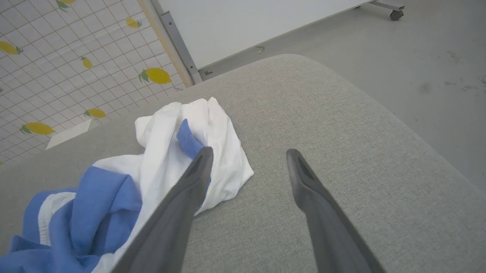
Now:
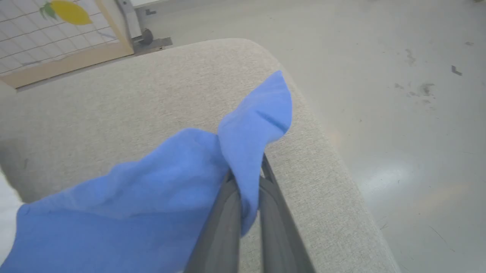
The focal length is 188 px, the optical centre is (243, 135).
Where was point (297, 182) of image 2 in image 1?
[350, 129]
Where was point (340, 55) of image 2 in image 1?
[379, 71]
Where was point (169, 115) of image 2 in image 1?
[238, 101]
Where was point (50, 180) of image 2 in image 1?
hidden
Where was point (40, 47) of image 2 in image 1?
[135, 103]
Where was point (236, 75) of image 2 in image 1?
[283, 73]
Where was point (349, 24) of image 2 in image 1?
[380, 46]
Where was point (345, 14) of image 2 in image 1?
[374, 40]
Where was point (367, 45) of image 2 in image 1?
[404, 58]
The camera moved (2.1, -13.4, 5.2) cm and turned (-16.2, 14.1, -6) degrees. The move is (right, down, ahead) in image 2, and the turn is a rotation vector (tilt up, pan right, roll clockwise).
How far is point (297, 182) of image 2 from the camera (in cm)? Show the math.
In image 1: (350, 129)
Lens distortion: small
Corrected for the turn = (350, 129) rotated by (16.2, -14.1, 6) degrees = (301, 86)
Disparity in y = 86 - 182 = -96 px
Pixels from centre = 86 - 135 = -49 px
Depth = (focal length × move down - pixels from centre × move ahead) / disparity = (188 × (-13.4) - (-49) × 5.2) / (-96) = (-2519.2 - (-254.8)) / (-96) = -2264.4 / (-96) = 23.6 cm
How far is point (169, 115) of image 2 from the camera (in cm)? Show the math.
In image 1: (238, 101)
Lens distortion: small
Corrected for the turn = (238, 101) rotated by (16.2, -14.1, 6) degrees = (194, 36)
Disparity in y = 36 - 115 = -79 px
Pixels from centre = 36 - 135 = -99 px
Depth = (focal length × move down - pixels from centre × move ahead) / disparity = (188 × (-13.4) - (-99) × 5.2) / (-79) = (-2519.2 - (-514.8)) / (-79) = -2004.4 / (-79) = 25.4 cm
